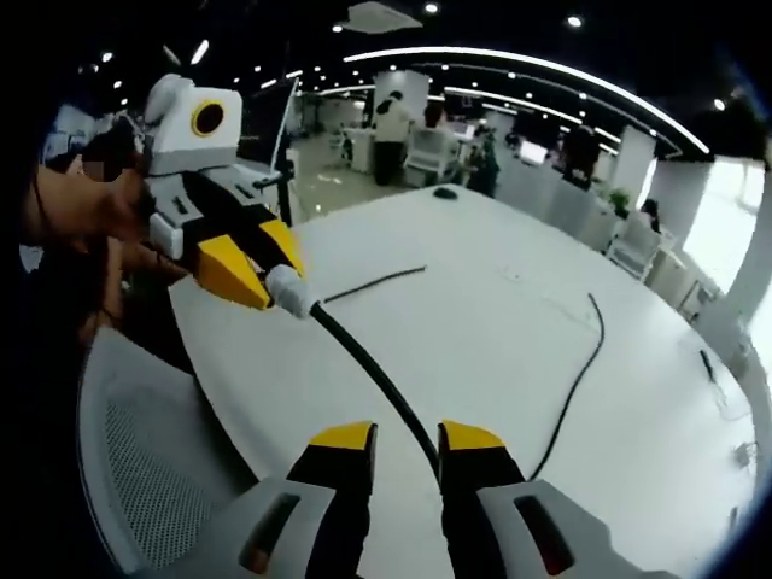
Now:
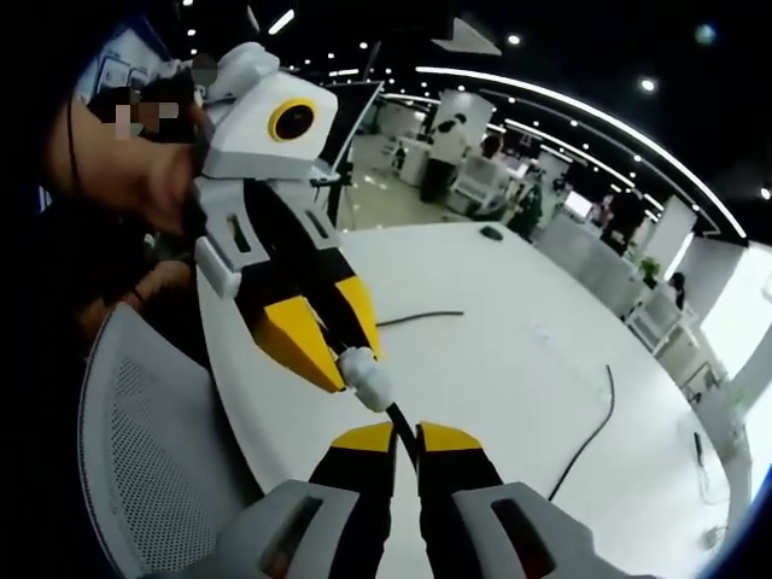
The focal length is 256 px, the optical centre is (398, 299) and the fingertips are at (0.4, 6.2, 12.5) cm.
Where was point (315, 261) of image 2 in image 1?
[242, 214]
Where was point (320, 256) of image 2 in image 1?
[246, 210]
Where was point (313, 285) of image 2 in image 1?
[242, 232]
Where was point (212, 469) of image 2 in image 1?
[208, 464]
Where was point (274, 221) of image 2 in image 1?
[208, 195]
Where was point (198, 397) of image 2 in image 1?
[185, 400]
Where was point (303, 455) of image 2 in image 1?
[295, 433]
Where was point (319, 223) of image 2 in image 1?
[245, 191]
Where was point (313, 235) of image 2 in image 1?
[239, 197]
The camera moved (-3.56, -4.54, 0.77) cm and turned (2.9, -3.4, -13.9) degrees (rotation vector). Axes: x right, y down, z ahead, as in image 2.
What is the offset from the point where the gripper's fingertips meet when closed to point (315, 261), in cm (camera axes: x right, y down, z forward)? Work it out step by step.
Same point in image 1: (242, 214)
Lens distortion: too large to triangulate
Estimated depth: about 13.6 cm
Right of the camera: about -4.6 cm
Down from the camera: about -2.1 cm
Offset = (right, down, depth) - fingertips = (-4.6, -2.1, 13.6) - (0.4, 6.2, 12.5) = (-5.0, -8.3, 1.1) cm
If I closed now, would that point be between the fingertips? no
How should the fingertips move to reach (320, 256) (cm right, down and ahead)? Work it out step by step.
Same point in image 1: (246, 210)
Lens distortion: too large to triangulate
Estimated depth: about 13.8 cm
Right of the camera: about -4.4 cm
Down from the camera: about -2.4 cm
Offset = (right, down, depth) - fingertips = (-4.4, -2.4, 13.8) - (0.4, 6.2, 12.5) = (-4.8, -8.6, 1.3) cm
If I closed now, would that point be between the fingertips? no
